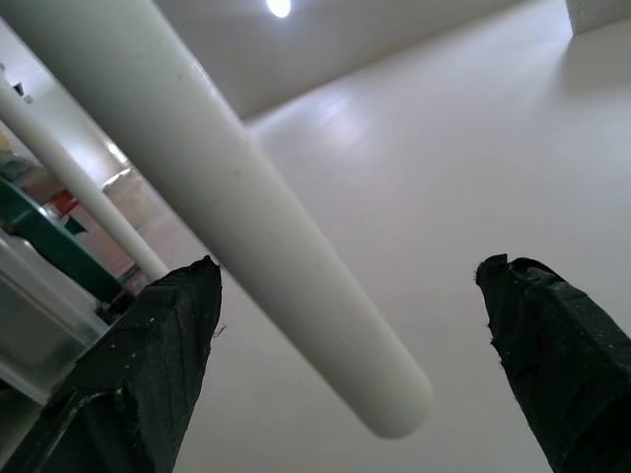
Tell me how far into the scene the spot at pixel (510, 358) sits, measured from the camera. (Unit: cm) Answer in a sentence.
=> It's 8.6 cm away.
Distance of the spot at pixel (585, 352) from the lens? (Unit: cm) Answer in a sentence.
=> Its depth is about 6.5 cm.
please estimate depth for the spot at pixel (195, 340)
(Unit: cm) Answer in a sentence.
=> The camera is 8.2 cm from the spot at pixel (195, 340).
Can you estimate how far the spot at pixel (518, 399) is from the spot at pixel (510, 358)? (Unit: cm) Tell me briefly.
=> Around 0.8 cm, point to point.
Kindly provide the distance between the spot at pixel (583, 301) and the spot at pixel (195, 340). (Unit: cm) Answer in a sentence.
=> The distance is about 7.6 cm.
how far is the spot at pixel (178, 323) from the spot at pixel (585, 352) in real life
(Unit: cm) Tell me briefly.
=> Around 7.0 cm.
